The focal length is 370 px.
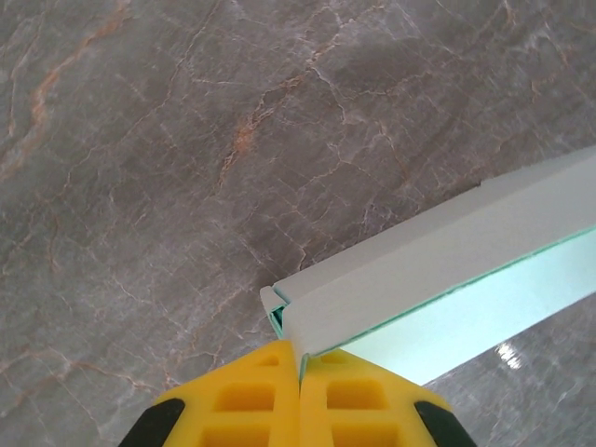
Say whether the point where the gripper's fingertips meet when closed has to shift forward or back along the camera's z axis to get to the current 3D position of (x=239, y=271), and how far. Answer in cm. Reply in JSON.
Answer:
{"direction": "forward", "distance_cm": 11.5}

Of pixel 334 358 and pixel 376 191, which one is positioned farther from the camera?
pixel 376 191

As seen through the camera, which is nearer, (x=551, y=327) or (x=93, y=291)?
(x=93, y=291)

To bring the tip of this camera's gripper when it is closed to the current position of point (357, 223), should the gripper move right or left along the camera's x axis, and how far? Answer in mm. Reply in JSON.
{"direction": "right", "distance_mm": 37}

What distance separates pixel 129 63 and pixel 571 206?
22.1 centimetres

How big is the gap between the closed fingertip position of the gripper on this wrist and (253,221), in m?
0.12

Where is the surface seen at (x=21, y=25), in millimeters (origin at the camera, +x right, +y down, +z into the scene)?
(-151, -111, 203)

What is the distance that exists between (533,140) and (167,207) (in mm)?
234

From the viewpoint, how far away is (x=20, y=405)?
19.0cm

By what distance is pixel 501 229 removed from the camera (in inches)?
4.27

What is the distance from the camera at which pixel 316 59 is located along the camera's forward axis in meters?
0.22

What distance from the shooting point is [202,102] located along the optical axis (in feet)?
0.70

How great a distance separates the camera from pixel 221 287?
0.21 meters

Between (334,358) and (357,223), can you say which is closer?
(334,358)

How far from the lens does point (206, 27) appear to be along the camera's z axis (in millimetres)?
216

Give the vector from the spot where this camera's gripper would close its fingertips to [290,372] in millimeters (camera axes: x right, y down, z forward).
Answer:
(-2, -5, -20)

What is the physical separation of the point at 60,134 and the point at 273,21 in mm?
139

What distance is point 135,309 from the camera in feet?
0.66

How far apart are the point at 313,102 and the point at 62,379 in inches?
8.18

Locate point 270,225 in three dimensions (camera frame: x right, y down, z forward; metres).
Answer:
(-0.013, 0.001, 0.212)

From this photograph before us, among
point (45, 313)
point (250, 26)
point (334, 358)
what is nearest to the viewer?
point (334, 358)

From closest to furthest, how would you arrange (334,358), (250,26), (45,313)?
(334,358)
(45,313)
(250,26)

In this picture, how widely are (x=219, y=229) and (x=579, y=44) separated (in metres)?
0.27

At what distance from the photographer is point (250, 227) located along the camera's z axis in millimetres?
211

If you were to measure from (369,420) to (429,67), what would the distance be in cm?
23.0

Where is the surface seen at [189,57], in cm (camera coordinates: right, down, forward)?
(-6.1, -9.8, 21.3)

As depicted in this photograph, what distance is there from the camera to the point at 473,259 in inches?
4.02
